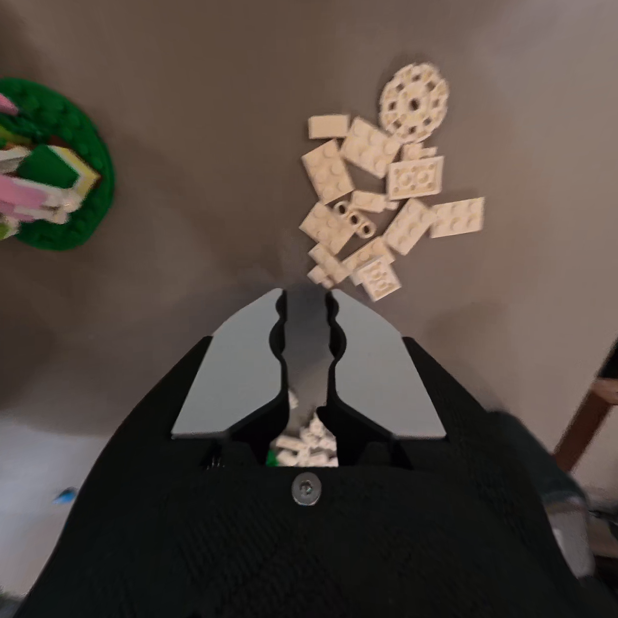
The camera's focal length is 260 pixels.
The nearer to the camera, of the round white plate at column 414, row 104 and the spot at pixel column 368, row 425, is the spot at pixel column 368, row 425.
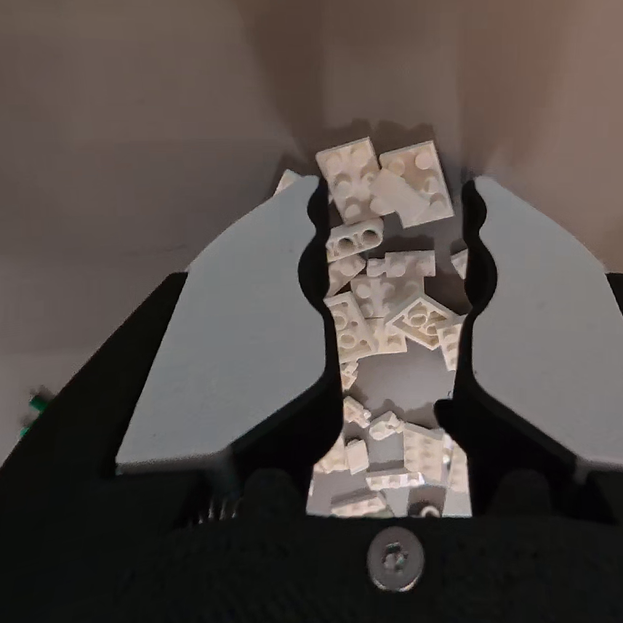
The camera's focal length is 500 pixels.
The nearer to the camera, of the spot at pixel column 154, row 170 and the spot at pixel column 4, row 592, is the spot at pixel column 4, row 592.
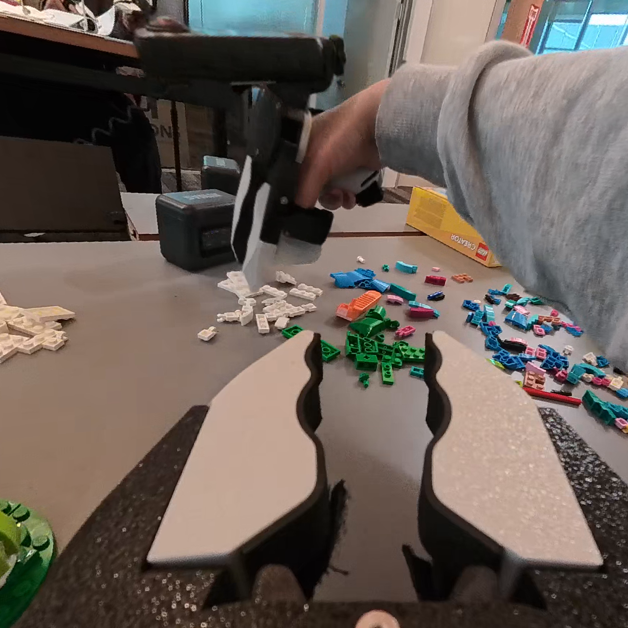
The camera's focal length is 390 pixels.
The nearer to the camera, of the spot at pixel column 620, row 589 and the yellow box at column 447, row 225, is the spot at pixel column 620, row 589.
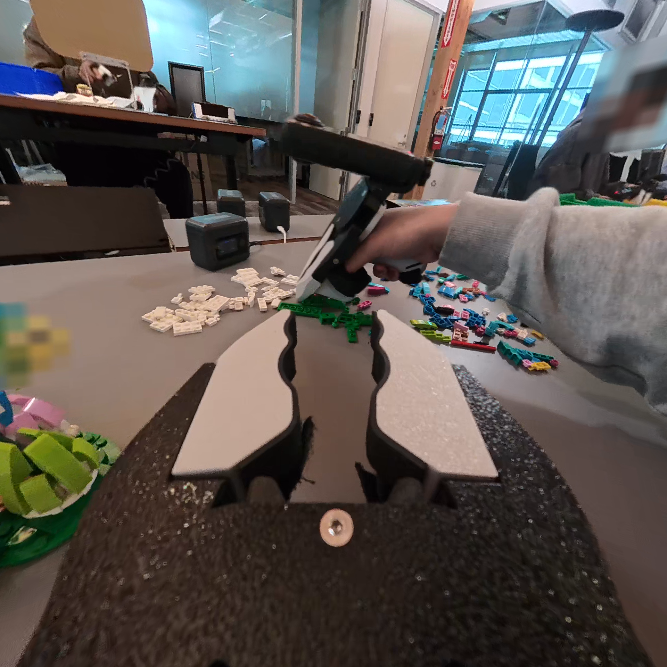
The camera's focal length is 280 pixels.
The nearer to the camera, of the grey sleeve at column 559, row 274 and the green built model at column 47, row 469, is the green built model.
